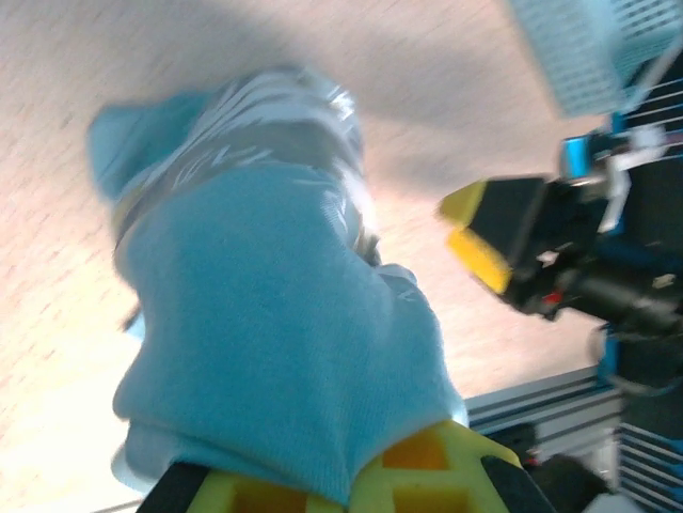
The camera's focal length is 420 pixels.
farther from viewpoint the cloth at (267, 342) vs the surface at (564, 43) = surface at (564, 43)
nearest pick (the surface at (439, 62), the surface at (61, 415)) = surface at (61, 415)
more remote of the surface at (156, 53) and the surface at (612, 355) = surface at (612, 355)
camera-to-surface at (177, 383) distance (cm) = 7.4
estimated depth of the surface at (255, 28) (cm) = 37.7
